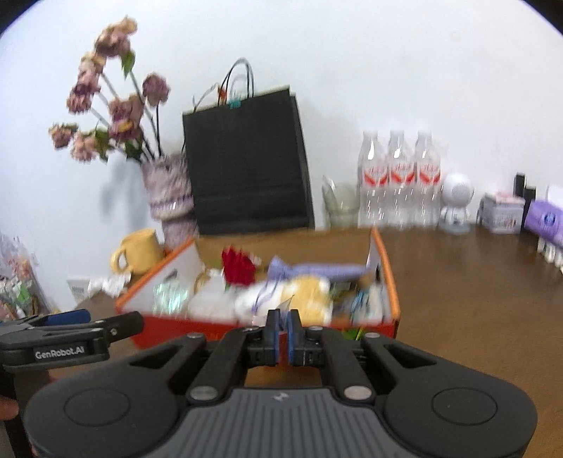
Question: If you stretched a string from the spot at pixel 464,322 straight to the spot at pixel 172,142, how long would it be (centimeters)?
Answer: 73.4 cm

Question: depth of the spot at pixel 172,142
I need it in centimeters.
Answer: 61.2 cm

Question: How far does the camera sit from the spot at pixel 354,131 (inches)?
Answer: 20.6 in

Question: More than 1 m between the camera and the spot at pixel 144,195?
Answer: no

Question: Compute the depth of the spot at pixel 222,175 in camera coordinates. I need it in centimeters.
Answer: 51.6 cm

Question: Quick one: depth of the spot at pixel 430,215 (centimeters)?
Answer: 53.1 cm

